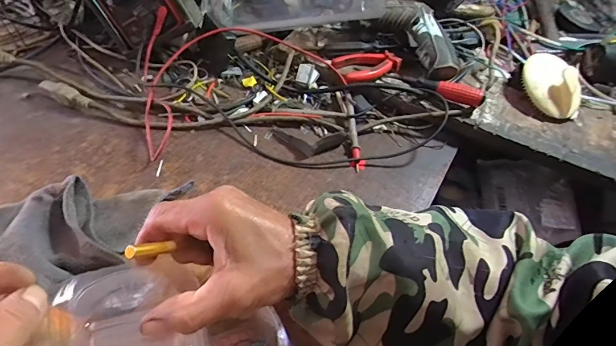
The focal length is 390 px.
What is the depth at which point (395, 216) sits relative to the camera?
1.104 ft

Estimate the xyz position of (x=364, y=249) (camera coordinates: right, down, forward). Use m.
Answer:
(0.041, 0.056, 0.284)

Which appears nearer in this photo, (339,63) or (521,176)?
(339,63)

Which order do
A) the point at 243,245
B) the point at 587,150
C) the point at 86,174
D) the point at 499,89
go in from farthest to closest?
the point at 499,89 → the point at 587,150 → the point at 86,174 → the point at 243,245

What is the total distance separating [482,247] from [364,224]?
0.424 ft

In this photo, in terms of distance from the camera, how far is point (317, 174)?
1.479ft

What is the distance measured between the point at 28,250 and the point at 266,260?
0.21 metres

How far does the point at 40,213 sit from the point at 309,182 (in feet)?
0.86

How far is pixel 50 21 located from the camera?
21.33 inches

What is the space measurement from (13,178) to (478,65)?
23.58 inches

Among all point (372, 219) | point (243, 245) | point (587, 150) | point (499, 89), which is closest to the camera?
point (243, 245)

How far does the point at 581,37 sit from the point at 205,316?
71.2cm

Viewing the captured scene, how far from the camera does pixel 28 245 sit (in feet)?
1.06

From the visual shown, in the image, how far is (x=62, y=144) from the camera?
435 millimetres

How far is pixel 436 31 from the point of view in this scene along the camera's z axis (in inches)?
20.91

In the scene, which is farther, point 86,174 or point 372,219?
point 86,174

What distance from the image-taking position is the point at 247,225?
26.2 cm

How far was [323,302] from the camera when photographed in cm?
26.9

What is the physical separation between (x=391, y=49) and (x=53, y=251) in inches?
18.63

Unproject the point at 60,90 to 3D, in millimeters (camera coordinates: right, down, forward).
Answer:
(-297, -98, 464)

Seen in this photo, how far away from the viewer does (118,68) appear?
52.8 cm

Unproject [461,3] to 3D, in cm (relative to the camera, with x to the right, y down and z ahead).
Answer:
(24.4, -27.0, 61.6)

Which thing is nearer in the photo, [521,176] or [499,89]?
[499,89]
